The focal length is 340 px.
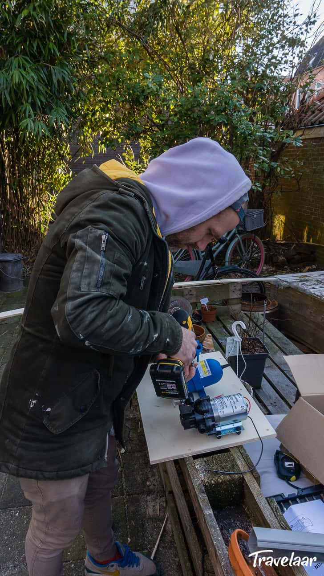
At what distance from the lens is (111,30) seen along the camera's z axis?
4961 mm

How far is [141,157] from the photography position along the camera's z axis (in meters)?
5.66

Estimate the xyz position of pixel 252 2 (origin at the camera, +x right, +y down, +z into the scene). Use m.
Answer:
(1.27, -4.03, 4.84)

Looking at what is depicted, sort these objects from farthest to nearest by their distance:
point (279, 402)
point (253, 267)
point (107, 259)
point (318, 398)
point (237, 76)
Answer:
1. point (253, 267)
2. point (237, 76)
3. point (279, 402)
4. point (318, 398)
5. point (107, 259)

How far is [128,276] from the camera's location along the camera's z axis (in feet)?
3.13

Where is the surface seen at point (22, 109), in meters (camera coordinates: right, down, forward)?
(-1.71, -2.17, 4.19)

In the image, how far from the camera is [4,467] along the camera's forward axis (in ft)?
3.58

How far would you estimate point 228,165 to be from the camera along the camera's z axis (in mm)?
1142

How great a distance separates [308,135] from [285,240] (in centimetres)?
204

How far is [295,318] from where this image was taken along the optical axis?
441 cm

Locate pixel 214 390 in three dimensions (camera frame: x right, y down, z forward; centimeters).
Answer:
(28, 54, 181)

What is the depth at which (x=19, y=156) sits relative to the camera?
17.7ft

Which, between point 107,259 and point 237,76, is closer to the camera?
point 107,259

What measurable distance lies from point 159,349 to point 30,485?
0.63 m

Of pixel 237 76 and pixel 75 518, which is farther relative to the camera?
pixel 237 76

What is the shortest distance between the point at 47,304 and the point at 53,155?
214 inches

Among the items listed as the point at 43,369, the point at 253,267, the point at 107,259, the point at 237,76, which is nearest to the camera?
the point at 107,259

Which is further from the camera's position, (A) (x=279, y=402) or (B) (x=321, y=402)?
(A) (x=279, y=402)

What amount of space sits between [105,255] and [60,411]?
0.52 meters

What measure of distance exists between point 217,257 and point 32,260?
10.6ft

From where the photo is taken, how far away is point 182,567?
60.0 inches

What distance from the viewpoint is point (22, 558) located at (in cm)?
166

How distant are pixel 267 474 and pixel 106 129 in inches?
203
